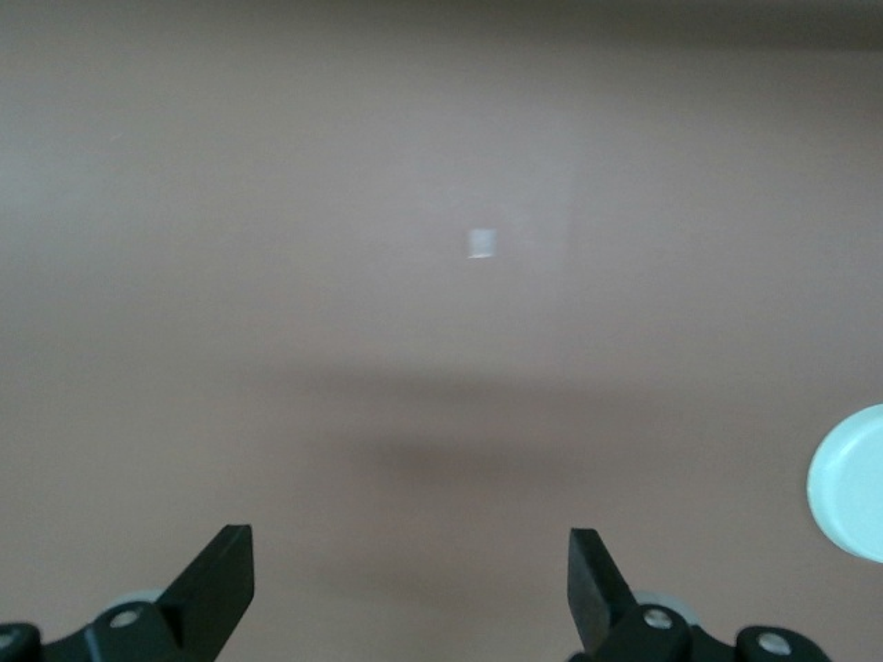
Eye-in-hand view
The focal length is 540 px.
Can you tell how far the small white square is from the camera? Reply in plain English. Around 22.5 in.
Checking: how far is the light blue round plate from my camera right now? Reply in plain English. 21.9 in.
